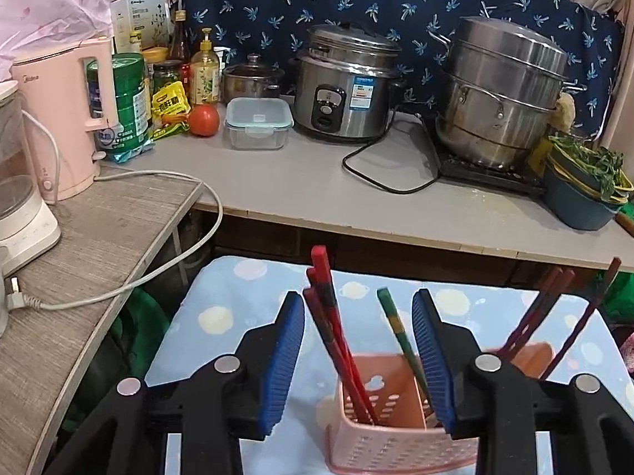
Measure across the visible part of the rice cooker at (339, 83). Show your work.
Real size ~ 22.8 cm
Edges: (298, 73), (392, 96)
Size in the image = sqrt((392 - 298)**2 + (96 - 73)**2) = 97 px
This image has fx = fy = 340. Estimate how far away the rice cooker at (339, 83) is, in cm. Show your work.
Distance from the camera = focal length * real size / size in the image = 340 * 22.8 / 97 = 79.9 cm
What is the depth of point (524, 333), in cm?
23.6
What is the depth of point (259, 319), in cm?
41.3
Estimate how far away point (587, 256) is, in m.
0.601
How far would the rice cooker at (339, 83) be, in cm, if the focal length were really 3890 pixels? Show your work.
Distance from the camera = focal length * real size / size in the image = 3890 * 22.8 / 97 = 914.4 cm
